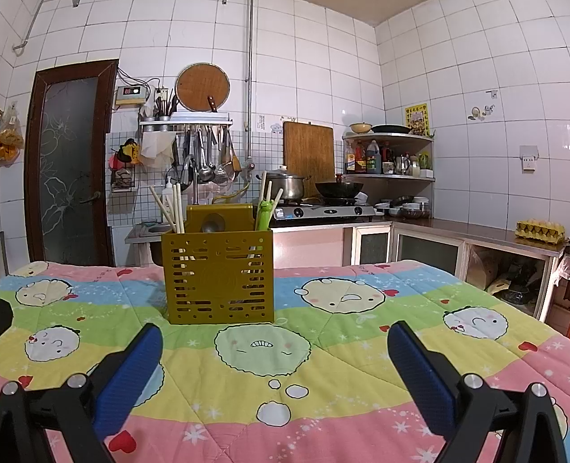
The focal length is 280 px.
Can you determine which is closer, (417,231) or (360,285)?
(360,285)

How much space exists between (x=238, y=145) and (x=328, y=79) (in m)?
1.00

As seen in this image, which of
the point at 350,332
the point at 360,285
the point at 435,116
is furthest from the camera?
the point at 435,116

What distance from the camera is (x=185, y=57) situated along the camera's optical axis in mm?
1523

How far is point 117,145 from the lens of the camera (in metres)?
1.43

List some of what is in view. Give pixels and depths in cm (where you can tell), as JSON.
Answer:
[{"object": "spoon bowl", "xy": [211, 223], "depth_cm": 41.9}, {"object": "mustard-yellow slotted utensil holder", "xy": [220, 275], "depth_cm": 35.8}, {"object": "counter", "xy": [496, 235]}, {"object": "quilt-covered table", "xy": [317, 396], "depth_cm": 21.7}]

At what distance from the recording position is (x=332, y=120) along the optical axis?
82.21 inches

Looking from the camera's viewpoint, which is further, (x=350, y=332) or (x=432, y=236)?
(x=432, y=236)

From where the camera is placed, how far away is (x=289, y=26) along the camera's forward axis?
181.3 cm

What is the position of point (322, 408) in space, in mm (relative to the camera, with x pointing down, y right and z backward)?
(151, 34, -199)

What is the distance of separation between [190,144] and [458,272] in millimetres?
1713

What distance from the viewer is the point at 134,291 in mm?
442

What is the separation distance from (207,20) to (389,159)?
1.78 metres

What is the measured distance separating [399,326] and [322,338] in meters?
0.25

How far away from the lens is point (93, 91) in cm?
130.0

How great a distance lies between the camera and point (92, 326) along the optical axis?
1.011 ft

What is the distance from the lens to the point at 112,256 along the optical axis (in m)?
1.50

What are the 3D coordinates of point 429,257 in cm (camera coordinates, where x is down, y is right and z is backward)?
(14.5, 84.4, -144.1)
